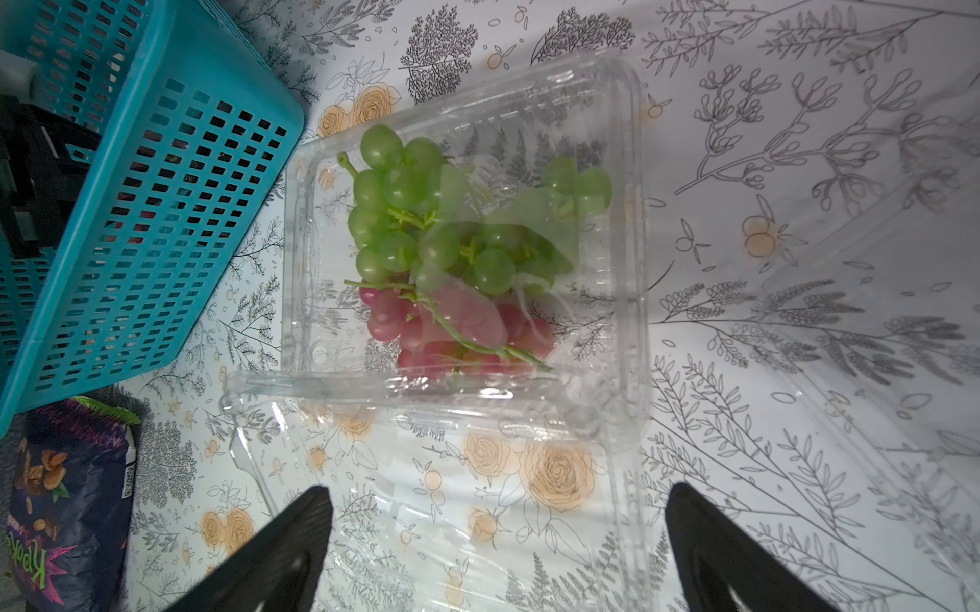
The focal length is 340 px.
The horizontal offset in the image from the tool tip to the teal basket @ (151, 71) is 17.3 cm left.
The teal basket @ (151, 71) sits 17.1 cm from the camera.
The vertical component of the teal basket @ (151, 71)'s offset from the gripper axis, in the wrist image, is 11.0 cm up.
